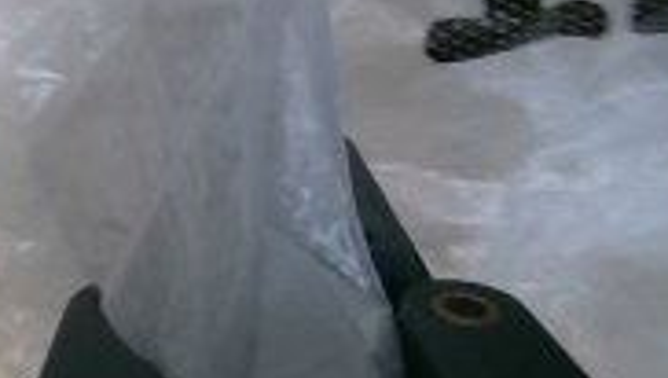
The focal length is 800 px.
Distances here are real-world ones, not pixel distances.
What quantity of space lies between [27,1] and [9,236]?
31 mm

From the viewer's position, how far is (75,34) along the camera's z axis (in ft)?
0.322

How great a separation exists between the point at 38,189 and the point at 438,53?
0.052 metres

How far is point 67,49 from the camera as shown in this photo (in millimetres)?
98

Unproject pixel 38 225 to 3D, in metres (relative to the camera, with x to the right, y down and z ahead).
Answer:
(-0.038, 0.005, 0.097)

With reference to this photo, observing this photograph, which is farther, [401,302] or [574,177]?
[574,177]

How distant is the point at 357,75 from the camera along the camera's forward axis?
9.7 centimetres

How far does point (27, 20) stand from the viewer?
97mm

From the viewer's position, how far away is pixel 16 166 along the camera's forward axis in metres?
0.097

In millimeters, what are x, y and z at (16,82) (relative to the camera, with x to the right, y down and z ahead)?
(-41, -14, 97)

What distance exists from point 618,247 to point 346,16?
4.3 cm

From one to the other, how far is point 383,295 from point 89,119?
42mm

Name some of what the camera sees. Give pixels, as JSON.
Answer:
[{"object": "bag", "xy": [214, 115]}]

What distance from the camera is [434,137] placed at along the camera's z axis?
10.1 centimetres

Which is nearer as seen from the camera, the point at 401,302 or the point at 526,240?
the point at 401,302

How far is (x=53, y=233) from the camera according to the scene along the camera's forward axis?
9.7 cm

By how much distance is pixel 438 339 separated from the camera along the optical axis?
0.074 metres
